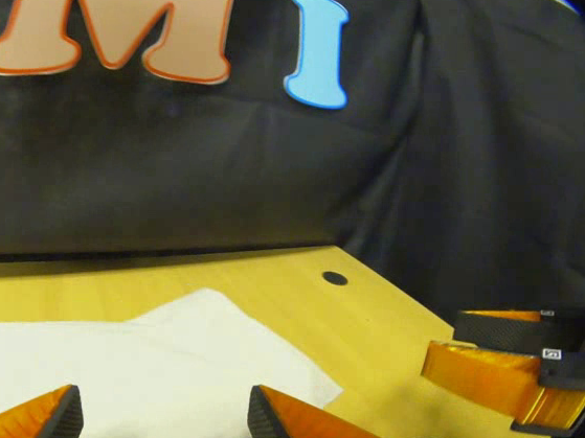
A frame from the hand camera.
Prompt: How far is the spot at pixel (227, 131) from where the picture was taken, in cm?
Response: Roughly 44.6 cm.

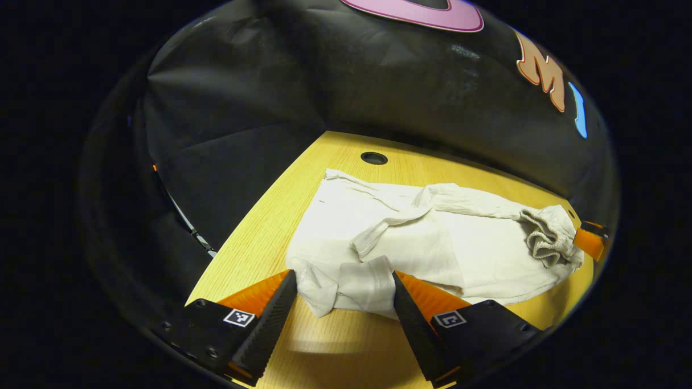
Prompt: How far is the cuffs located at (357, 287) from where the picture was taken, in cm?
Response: Roughly 12.8 cm.

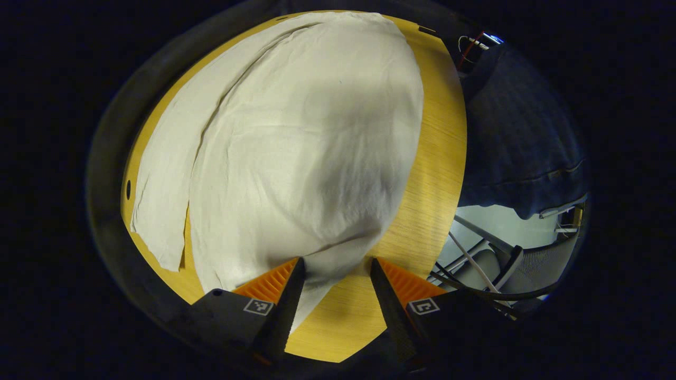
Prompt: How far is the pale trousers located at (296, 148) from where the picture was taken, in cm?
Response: Roughly 15.0 cm.

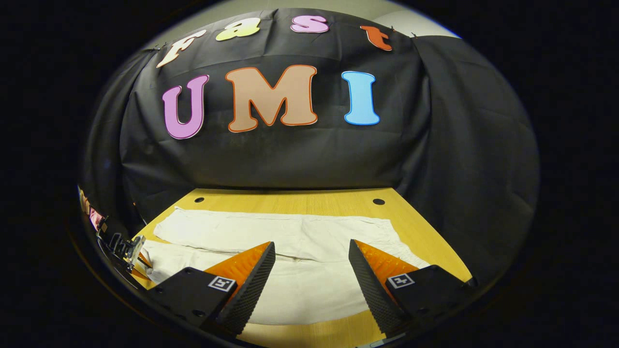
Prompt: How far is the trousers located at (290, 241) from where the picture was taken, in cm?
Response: Roughly 38.2 cm.

